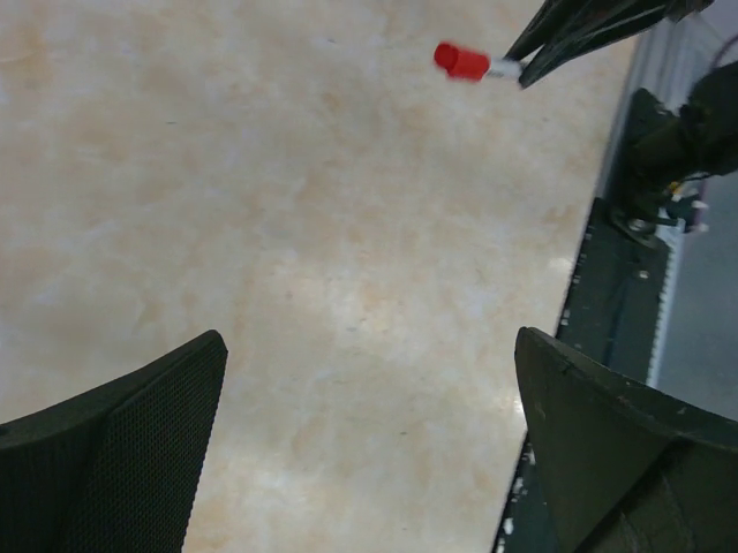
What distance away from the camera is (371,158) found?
1.340 feet

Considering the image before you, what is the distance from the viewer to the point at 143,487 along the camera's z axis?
9.7 centimetres

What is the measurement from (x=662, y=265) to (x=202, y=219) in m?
0.48

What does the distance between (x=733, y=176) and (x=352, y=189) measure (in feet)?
1.81

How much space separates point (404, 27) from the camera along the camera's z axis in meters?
0.46

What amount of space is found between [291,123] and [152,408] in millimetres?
318

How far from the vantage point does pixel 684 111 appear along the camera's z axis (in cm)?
48.7

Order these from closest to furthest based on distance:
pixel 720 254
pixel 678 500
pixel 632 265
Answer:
pixel 678 500 < pixel 632 265 < pixel 720 254

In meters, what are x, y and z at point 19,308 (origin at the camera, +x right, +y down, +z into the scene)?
(-0.200, 0.018, 0.282)

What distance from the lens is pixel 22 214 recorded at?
29.2cm

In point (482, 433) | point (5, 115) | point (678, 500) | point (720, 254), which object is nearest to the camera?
point (678, 500)

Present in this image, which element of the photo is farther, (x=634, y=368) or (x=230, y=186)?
(x=634, y=368)

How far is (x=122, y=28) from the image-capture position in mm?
342

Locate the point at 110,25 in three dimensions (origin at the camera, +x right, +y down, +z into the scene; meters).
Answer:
(-0.178, -0.172, 0.339)

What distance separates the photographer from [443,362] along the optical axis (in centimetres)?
39.7

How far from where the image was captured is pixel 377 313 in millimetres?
381

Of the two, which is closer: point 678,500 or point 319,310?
point 678,500

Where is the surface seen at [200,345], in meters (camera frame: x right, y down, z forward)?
(-0.043, 0.017, 0.127)

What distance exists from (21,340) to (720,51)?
87.9 cm

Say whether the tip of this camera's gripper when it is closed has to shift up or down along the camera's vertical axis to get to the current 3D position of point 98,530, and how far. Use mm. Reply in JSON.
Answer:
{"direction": "down", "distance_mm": 23}

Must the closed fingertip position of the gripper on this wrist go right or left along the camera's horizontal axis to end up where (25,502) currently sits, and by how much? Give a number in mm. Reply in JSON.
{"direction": "left", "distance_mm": 46}

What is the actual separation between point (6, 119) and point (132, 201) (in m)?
0.08

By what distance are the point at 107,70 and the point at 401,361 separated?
0.29 metres

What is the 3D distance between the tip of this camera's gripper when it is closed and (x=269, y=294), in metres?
0.21

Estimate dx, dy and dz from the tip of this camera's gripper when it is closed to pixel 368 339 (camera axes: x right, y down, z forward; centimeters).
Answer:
(-0.1, 2.8, 22.4)

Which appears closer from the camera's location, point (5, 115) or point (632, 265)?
point (5, 115)

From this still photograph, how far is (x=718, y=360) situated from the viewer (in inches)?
21.50
